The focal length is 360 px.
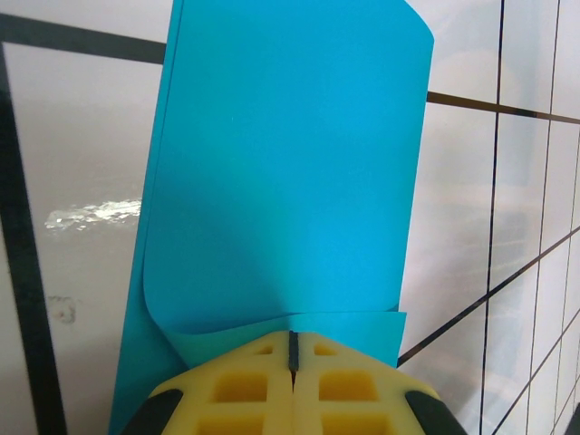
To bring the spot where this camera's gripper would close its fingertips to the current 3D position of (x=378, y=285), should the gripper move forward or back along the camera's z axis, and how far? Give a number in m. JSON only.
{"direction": "forward", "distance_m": 0.028}

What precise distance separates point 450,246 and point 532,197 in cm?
12.0

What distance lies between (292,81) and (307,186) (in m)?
0.027

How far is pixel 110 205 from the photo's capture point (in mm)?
64

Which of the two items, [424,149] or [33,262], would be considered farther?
[424,149]

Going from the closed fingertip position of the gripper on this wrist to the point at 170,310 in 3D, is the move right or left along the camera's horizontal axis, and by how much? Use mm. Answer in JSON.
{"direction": "left", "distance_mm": 26}

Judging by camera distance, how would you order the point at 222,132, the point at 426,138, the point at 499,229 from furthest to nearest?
the point at 499,229, the point at 426,138, the point at 222,132

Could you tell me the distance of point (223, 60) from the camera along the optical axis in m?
0.076

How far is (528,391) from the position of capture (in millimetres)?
280

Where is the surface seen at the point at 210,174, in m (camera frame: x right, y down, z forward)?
(-0.017, -0.010, 0.077)

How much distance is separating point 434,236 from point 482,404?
13.1 centimetres

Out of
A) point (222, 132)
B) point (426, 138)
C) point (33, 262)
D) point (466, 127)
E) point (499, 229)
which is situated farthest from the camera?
point (499, 229)

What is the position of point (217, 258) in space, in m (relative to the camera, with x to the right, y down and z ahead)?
(-0.016, 0.009, 0.080)

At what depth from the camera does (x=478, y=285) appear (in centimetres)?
18.5

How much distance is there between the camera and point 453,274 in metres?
0.164

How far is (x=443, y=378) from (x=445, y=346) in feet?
0.052

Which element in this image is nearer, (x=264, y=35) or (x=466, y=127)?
(x=264, y=35)

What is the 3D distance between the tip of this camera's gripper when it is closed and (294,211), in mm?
36

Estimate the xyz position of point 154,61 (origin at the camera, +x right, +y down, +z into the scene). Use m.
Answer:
(-0.025, -0.030, 0.067)

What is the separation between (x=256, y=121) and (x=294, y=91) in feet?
0.049

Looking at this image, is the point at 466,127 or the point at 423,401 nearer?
the point at 423,401

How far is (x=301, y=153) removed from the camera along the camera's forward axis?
0.307 feet

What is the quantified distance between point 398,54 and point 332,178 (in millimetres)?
52

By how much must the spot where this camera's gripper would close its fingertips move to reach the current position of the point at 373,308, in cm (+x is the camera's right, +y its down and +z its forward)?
(2.7, -0.4, 2.7)

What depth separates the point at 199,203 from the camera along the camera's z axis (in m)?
0.075

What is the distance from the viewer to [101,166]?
0.063 metres

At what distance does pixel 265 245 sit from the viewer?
0.291 ft
